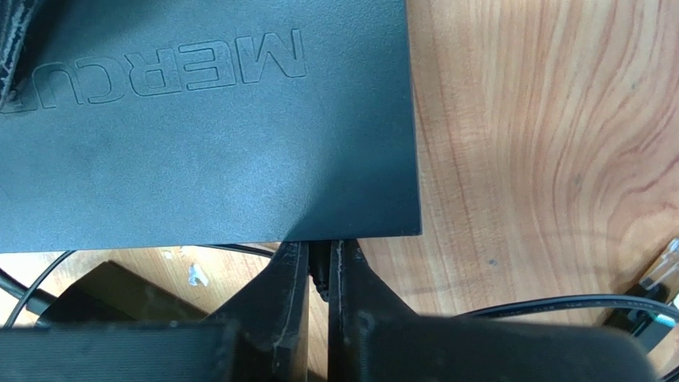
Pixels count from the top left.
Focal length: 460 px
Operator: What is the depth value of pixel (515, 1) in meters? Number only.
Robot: 0.120
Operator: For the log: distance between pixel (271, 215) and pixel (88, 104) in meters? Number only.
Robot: 0.056
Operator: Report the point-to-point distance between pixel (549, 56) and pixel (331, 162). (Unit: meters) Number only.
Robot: 0.065
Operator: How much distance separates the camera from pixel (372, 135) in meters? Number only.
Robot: 0.115
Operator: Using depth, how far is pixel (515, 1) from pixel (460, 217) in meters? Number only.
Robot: 0.063
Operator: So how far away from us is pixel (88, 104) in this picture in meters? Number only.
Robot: 0.118
